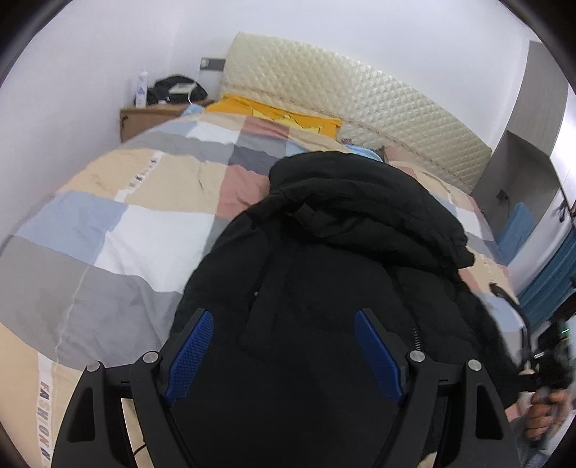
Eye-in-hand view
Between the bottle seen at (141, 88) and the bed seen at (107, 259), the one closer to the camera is the bed.
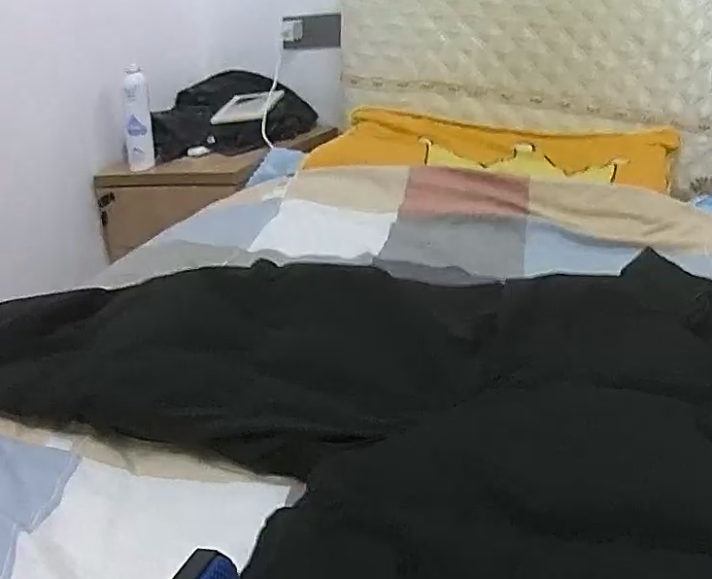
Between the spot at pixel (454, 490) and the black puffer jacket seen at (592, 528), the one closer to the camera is the black puffer jacket seen at (592, 528).
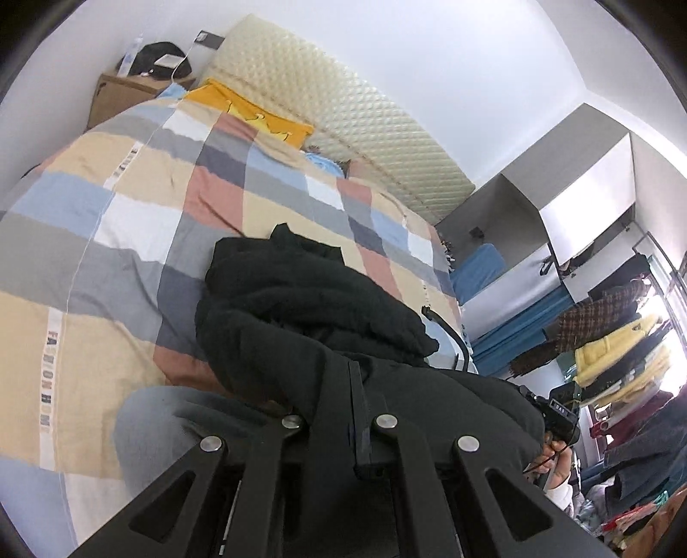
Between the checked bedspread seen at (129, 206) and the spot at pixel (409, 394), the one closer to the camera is the spot at pixel (409, 394).
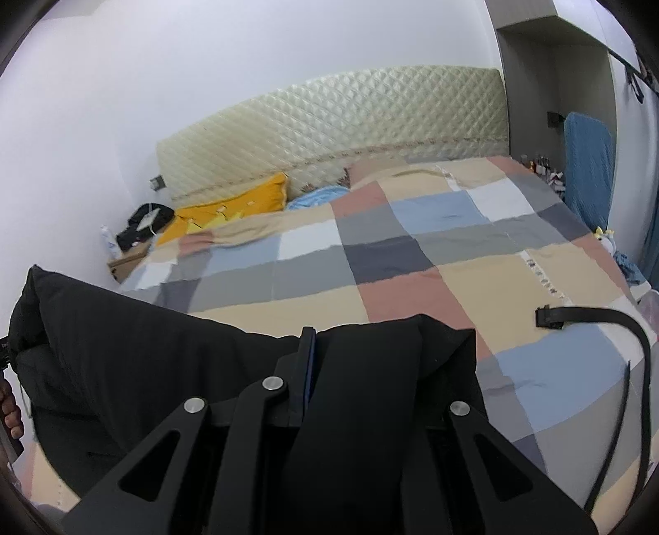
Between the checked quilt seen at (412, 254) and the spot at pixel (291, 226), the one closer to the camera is the checked quilt seen at (412, 254).
